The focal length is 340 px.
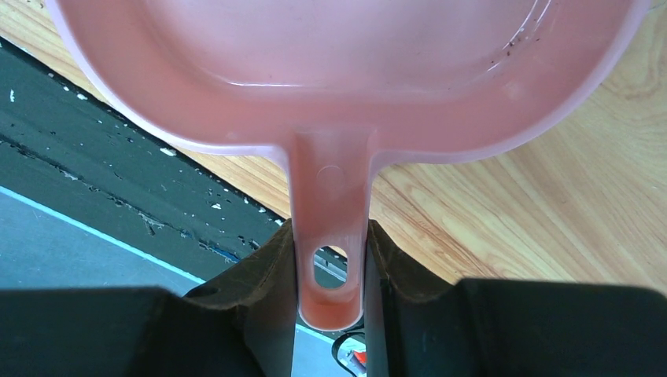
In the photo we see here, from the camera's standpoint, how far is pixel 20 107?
159 millimetres

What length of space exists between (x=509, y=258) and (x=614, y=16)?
0.15 m

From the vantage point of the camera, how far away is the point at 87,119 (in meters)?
0.16

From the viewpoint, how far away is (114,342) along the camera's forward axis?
31 mm

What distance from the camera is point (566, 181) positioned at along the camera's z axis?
0.486 feet

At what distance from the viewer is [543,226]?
173 millimetres

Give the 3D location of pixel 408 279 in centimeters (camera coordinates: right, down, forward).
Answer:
(1.9, 2.3, 8.2)

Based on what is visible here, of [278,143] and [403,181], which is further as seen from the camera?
[403,181]

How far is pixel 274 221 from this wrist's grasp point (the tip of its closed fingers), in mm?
60

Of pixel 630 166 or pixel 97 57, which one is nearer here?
pixel 97 57

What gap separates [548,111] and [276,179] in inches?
4.85

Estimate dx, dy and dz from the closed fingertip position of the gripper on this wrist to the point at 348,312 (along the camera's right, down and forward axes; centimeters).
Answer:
(1.3, 3.0, -2.1)

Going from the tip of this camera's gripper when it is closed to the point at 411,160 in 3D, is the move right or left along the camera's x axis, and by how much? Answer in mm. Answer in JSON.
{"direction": "right", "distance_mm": 31}

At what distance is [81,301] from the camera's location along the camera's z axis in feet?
0.11

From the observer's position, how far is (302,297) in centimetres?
12.8

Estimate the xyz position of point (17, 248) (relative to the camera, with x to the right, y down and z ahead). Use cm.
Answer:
(-26.4, 5.2, 28.2)

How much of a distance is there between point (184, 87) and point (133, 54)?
17mm

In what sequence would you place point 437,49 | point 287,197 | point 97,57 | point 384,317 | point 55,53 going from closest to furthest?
point 384,317
point 97,57
point 437,49
point 55,53
point 287,197

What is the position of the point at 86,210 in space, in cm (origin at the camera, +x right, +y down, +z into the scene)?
(-15.8, 1.6, 21.7)

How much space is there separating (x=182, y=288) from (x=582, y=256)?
0.976 feet

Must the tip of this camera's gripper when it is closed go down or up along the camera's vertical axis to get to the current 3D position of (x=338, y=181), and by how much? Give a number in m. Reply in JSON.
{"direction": "up", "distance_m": 0.020}

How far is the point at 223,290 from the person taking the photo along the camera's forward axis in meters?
0.07

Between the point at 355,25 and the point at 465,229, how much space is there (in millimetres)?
126

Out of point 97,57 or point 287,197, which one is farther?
point 287,197

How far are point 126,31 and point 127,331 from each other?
0.10 metres

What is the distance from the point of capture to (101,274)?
30.1 centimetres

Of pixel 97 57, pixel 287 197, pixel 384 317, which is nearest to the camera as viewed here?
pixel 384 317
